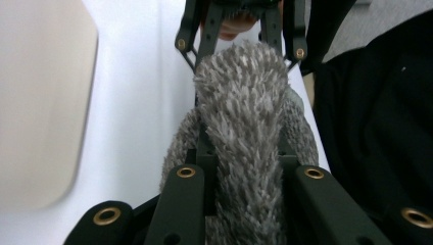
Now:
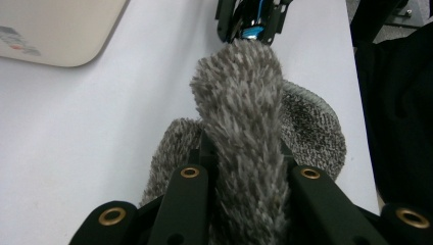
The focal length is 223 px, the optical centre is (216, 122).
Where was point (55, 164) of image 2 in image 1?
out of view
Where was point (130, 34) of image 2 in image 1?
[96, 147]
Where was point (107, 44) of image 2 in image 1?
[76, 165]
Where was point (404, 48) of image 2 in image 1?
[357, 75]
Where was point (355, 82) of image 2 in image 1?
[320, 146]
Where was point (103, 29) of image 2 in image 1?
[68, 157]
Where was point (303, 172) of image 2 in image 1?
on the gripper
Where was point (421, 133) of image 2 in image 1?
[385, 168]
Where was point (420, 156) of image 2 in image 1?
[388, 191]
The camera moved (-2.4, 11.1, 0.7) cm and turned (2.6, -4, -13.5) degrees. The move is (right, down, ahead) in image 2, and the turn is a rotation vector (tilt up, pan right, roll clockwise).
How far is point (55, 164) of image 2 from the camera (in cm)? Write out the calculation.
In image 1: out of view, so can't triangulate
Depth by eye ≈ 19.5 cm
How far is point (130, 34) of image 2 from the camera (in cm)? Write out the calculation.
In image 1: (96, 147)
Lens distortion: small
Without the rotation = (96, 147) rotated by (-2.6, 4, 13.5) degrees = (111, 130)
Parallax in y = 130 - 34 = 96 px
Pixels from centre = 130 - 122 = 8 px
Depth = (focal length × move down - pixels from centre × move ahead) / parallax = (223 × 11.1 - 8 × 0.7) / 96 = (2475.3 - 5.6) / 96 = 2469.7 / 96 = 25.7 cm
